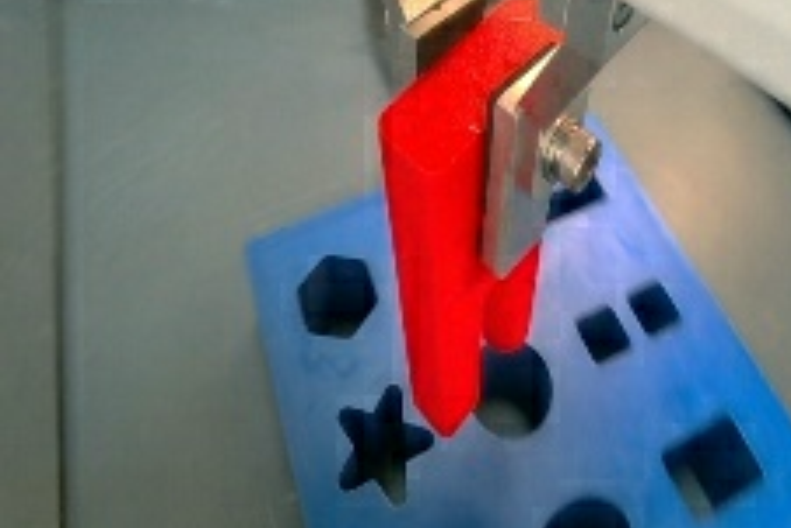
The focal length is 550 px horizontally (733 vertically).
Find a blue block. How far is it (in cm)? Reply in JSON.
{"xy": [617, 501], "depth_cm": 24.9}
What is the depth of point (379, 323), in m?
0.287
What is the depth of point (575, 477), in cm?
25.3
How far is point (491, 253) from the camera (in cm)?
13.1
